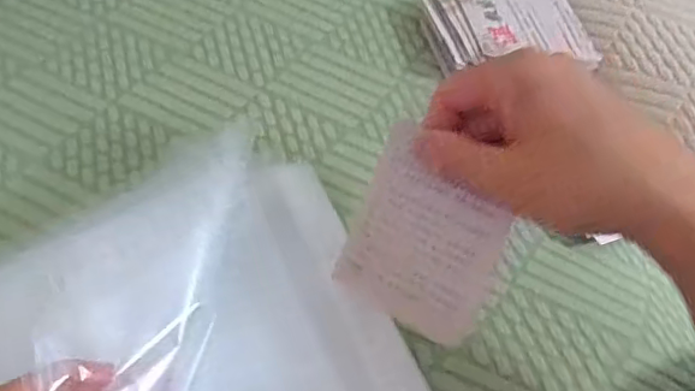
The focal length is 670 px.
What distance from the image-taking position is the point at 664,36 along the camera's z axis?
519 millimetres

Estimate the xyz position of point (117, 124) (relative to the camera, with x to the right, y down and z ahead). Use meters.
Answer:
(-0.152, -0.047, 0.446)

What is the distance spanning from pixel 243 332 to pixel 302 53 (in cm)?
21.6

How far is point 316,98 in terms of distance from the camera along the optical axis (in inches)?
18.54

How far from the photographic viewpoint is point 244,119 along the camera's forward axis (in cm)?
45.4

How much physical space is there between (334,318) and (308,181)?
8.5 cm

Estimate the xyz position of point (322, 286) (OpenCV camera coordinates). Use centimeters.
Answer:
(-1.4, 5.2, 38.5)

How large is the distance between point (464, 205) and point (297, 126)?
0.519 feet

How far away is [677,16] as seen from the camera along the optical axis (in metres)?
0.529

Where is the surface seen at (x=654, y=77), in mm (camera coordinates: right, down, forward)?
(230, -88, 503)

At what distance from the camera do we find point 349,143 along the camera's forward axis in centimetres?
45.1

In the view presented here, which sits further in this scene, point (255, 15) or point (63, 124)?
point (255, 15)

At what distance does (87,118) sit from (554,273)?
317mm

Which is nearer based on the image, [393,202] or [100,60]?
[393,202]

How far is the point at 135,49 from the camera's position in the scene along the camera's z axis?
1.595 ft

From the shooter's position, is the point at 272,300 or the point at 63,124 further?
the point at 63,124

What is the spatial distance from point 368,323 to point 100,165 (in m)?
0.198

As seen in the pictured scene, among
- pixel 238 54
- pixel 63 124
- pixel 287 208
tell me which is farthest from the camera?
pixel 238 54

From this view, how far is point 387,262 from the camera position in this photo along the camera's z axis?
0.355 meters

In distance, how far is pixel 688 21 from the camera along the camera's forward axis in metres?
0.525

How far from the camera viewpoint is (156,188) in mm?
354

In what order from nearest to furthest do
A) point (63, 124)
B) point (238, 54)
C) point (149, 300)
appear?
point (149, 300), point (63, 124), point (238, 54)

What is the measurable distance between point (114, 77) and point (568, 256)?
0.327 meters
